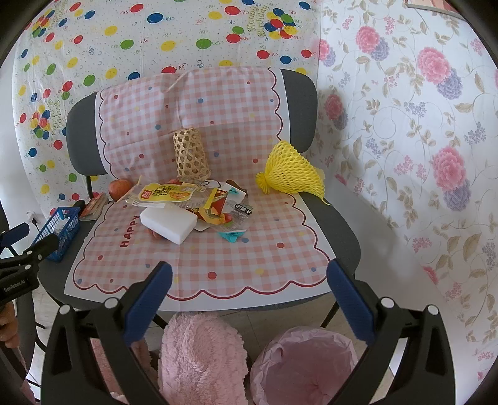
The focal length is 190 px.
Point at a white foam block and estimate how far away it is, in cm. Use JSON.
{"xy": [173, 222], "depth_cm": 34.5}
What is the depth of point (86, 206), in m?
0.449
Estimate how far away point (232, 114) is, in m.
0.470
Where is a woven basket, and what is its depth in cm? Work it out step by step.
Pixel: (192, 166)
Edges: (175, 157), (205, 153)
Apparent size = √((205 - 175)² + (157 - 153)²) = 30 px
Real size ≈ 7.5 cm
Distance = focal length × real size / apparent size = 190 × 7.5 / 30 = 47.5 cm
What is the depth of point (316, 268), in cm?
32.7
